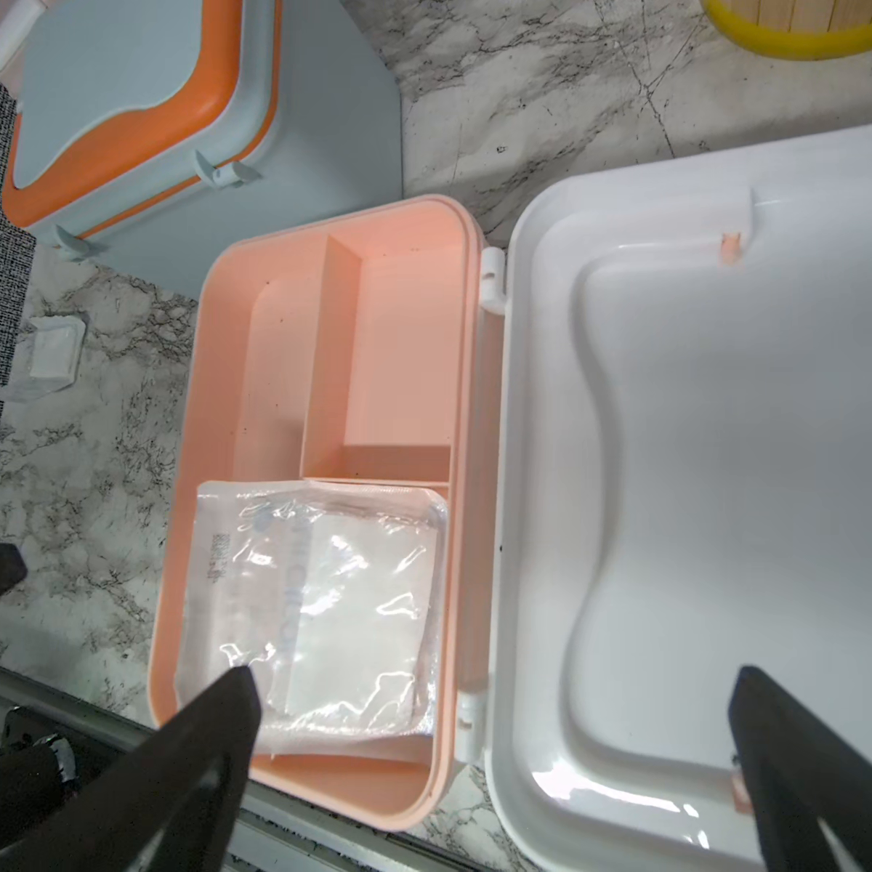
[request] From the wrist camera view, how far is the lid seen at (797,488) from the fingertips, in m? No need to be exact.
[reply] The lid seen at (797,488) is located 0.13 m from the end effector's fingertips.
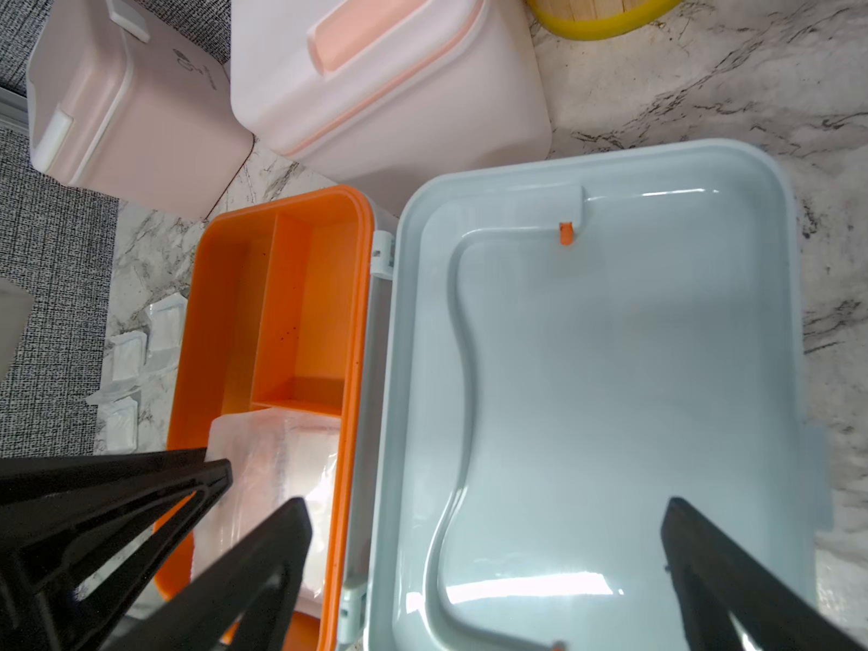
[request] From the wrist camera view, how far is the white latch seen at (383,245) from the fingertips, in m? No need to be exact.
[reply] The white latch seen at (383,245) is located 0.12 m from the end effector's fingertips.
